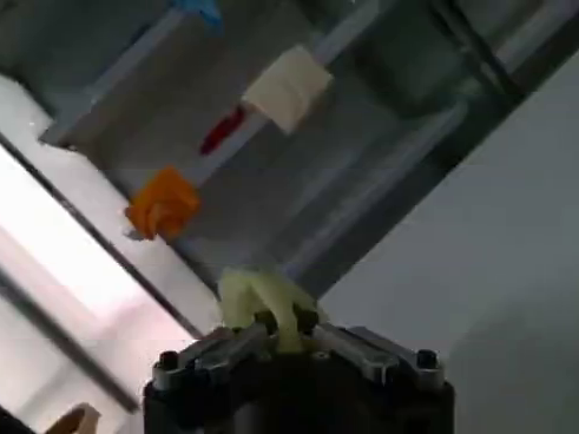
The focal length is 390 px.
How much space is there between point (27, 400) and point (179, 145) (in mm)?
1331

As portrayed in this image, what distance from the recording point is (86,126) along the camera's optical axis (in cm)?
108.0

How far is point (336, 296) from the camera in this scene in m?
0.562

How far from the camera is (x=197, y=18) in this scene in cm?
106.0

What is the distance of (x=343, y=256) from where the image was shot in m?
1.436

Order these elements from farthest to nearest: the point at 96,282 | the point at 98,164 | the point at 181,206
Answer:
the point at 96,282, the point at 98,164, the point at 181,206

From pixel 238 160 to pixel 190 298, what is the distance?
0.569 meters

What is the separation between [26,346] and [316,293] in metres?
1.274

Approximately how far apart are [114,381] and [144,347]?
204 mm

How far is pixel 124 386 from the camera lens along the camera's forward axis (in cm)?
164.4

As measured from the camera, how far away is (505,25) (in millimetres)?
1394

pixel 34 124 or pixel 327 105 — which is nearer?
pixel 34 124

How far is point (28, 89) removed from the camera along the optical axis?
1.292 meters

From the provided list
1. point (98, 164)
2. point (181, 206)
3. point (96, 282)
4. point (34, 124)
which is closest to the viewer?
point (181, 206)

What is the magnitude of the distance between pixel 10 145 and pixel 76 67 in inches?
23.92

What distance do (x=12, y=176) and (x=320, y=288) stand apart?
4.290 feet

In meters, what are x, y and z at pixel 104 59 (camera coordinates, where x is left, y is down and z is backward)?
(0.649, -0.551, -1.319)

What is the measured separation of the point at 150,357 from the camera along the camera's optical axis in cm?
164.6

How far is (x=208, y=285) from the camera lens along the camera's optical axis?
1.356m

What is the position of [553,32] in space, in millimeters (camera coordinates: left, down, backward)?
(-707, -496, -1100)

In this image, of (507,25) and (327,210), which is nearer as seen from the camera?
(327,210)

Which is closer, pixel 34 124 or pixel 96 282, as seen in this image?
pixel 34 124

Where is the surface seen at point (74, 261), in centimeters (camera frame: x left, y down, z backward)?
(89.8, 18.5, -155.8)
